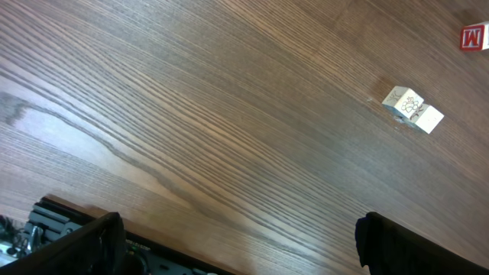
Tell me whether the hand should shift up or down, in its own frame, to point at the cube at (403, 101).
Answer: down
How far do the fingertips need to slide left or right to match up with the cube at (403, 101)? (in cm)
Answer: right by 20.8 cm
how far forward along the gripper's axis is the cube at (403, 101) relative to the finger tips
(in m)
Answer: 0.240 m
